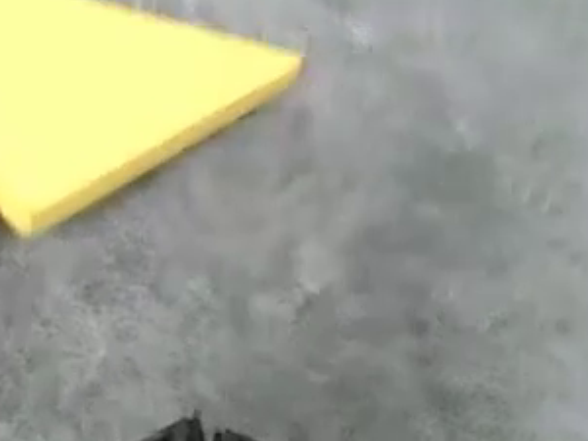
(1) How far off is the spot at pixel <345, 375> from whoever took this picture? Tell me briefly.
Solution: Close to 0.170 m.
(2) How much distance separates the camera from the spot at pixel <398, 338>? Tell me briefly.
Solution: 0.176 m.
(3) Is the spot at pixel <65, 189> at a shallower depth than the spot at pixel <412, 89>? Return a boolean.
Solution: True
(4) How far off is the spot at pixel <351, 293> from whoever took this picture? Tell me briefly.
Solution: Depth: 0.175 m.
